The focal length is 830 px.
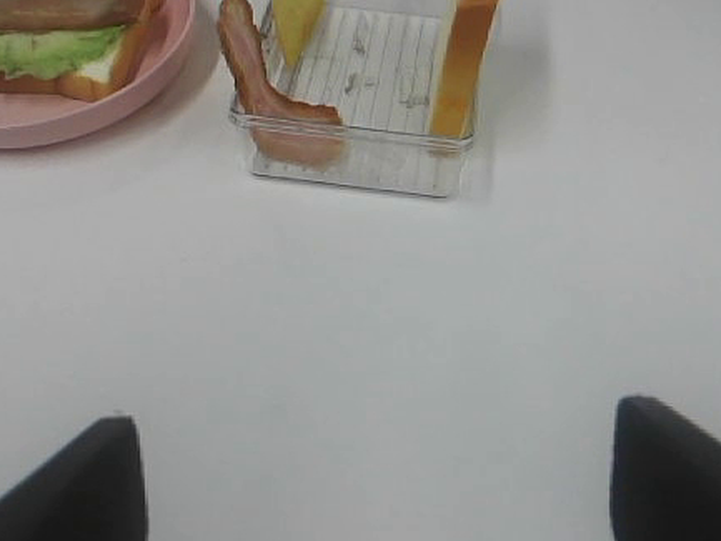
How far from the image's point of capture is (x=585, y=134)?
0.500 m

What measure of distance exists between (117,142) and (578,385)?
292mm

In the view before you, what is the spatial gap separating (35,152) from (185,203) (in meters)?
0.097

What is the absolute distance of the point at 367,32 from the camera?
558 millimetres

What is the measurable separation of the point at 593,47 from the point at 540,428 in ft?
0.944

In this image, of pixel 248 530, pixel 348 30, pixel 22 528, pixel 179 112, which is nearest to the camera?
pixel 22 528

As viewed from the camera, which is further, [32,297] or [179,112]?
[179,112]

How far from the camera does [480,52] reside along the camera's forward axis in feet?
1.399

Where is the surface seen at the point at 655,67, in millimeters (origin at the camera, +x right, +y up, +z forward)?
(191, 132, 539)

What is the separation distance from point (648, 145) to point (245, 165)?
238mm

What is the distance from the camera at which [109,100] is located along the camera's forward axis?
0.462 meters

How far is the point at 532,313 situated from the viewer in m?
0.418

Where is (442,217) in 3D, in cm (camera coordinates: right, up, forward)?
(4.5, 2.9, 45.7)

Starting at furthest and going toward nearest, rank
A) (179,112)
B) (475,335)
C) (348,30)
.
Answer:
(348,30) → (179,112) → (475,335)

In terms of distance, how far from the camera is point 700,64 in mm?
542

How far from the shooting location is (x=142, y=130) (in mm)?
493

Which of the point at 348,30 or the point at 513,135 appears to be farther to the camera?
the point at 348,30

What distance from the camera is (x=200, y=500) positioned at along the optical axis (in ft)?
1.170

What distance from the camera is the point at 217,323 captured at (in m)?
0.411

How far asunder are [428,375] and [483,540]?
8.0 centimetres

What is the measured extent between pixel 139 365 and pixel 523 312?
0.621ft

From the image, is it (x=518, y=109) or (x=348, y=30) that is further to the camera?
(x=348, y=30)

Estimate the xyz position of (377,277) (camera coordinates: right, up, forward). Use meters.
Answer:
(0.009, -0.003, 0.430)
